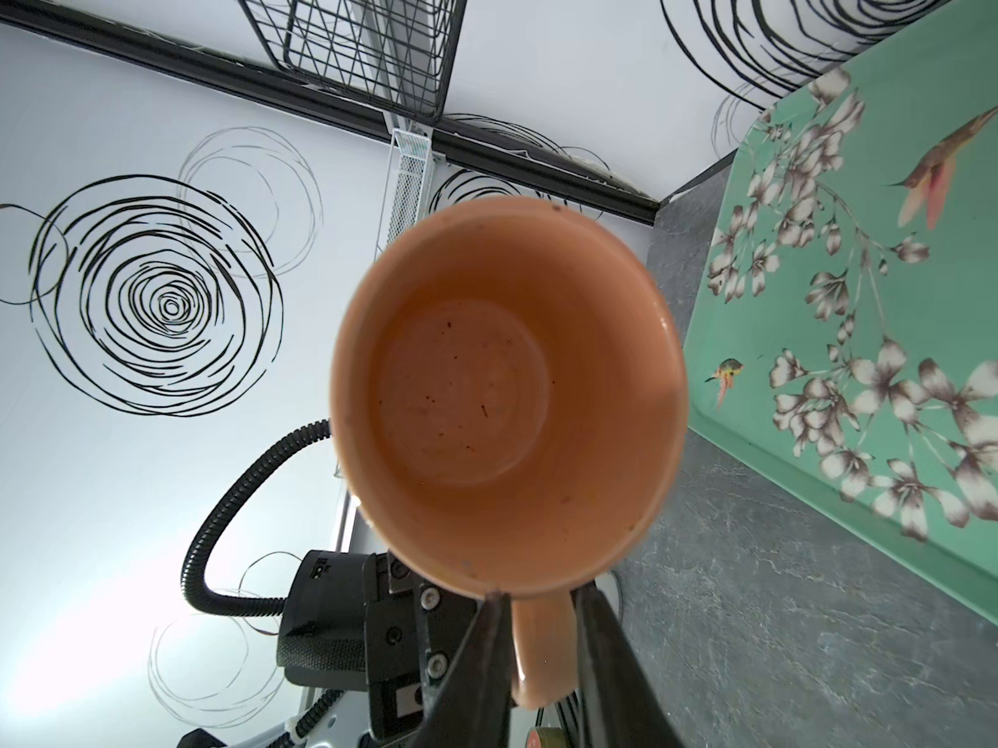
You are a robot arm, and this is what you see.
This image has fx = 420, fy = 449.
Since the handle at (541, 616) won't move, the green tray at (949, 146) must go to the left in the image to meet it.
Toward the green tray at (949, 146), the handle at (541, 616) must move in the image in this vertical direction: up.
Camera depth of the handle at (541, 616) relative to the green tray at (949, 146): closer.
